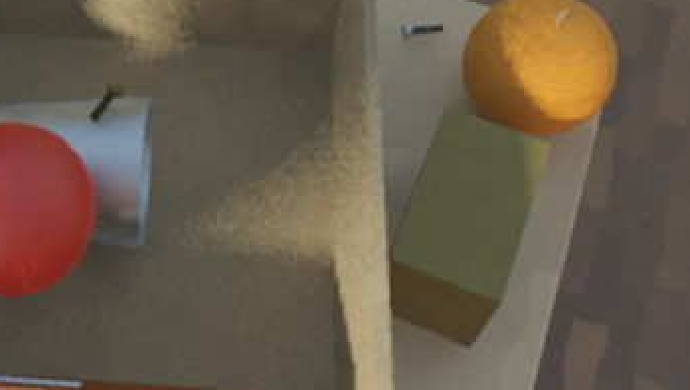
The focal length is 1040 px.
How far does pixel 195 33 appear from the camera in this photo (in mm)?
600

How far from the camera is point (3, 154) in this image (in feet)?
1.367

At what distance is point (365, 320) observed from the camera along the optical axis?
17.31 inches

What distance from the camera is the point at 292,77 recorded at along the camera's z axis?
0.607 meters

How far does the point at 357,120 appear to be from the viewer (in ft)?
1.619

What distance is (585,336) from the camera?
1520 mm

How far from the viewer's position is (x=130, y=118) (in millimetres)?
493

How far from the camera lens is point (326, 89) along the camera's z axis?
607mm

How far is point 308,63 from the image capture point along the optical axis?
61.4cm
